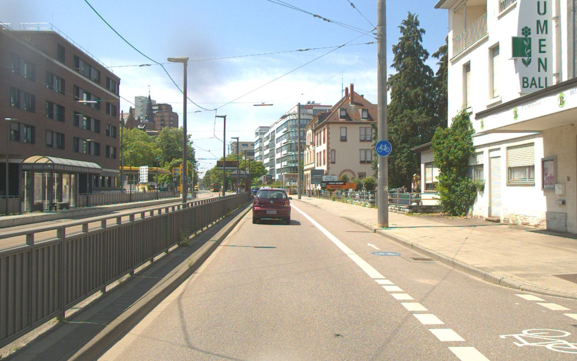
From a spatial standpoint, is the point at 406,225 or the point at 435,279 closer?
the point at 435,279

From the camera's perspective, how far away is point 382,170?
4541cm

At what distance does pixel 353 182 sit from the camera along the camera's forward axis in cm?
7410

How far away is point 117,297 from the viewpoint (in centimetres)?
686

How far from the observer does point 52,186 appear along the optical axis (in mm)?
33146

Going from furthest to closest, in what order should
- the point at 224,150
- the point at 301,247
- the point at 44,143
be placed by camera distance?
the point at 44,143 → the point at 224,150 → the point at 301,247

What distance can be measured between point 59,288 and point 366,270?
6376 mm

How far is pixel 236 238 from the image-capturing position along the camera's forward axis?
55.0 ft

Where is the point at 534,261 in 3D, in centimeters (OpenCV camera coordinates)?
(496, 157, 1087)

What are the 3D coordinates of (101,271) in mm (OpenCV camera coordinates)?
(-2333, 1075, 6756)

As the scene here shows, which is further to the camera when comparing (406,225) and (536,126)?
(406,225)

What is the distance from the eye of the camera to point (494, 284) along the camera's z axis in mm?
9161

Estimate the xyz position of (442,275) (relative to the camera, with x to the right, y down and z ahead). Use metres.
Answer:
(2.84, 1.68, 9.95)

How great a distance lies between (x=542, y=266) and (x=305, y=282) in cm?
476

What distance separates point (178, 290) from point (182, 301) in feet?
2.40

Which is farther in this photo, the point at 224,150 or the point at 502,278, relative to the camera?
the point at 224,150

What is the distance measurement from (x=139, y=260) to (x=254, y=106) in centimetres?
3840

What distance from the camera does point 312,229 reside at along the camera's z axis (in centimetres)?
2099

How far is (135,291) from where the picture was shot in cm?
723

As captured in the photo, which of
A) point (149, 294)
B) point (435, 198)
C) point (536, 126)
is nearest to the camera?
point (149, 294)

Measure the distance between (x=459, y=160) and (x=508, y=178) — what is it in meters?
4.44

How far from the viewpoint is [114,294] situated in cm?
697

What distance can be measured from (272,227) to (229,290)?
13591 mm
